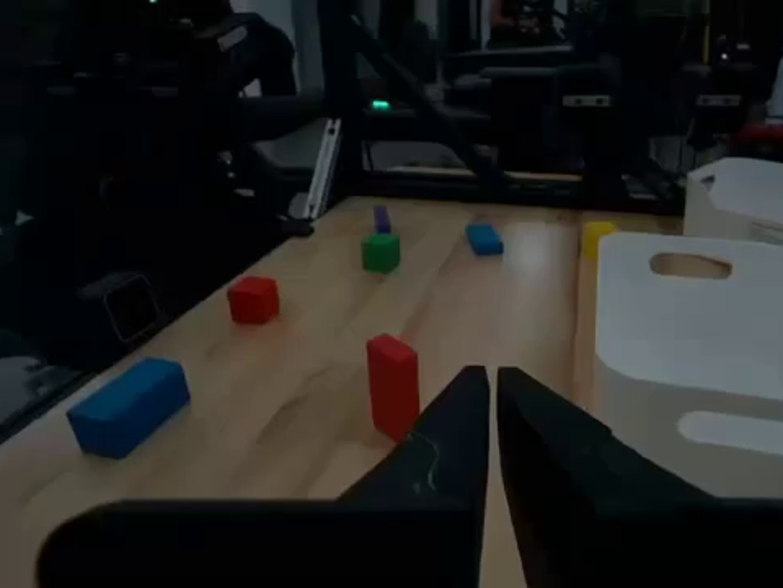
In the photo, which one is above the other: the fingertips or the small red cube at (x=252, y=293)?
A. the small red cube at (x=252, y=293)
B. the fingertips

A

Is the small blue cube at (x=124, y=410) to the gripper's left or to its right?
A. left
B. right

A

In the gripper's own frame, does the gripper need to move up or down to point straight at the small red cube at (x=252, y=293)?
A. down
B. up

A

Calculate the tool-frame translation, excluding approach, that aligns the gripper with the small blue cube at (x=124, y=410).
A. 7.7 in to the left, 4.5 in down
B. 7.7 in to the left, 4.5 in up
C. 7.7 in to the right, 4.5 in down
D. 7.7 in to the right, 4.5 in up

A

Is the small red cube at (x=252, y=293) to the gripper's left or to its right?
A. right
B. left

B

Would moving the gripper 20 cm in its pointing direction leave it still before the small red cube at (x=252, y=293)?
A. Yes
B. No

A

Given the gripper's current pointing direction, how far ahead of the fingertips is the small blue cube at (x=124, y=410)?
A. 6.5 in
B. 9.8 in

A

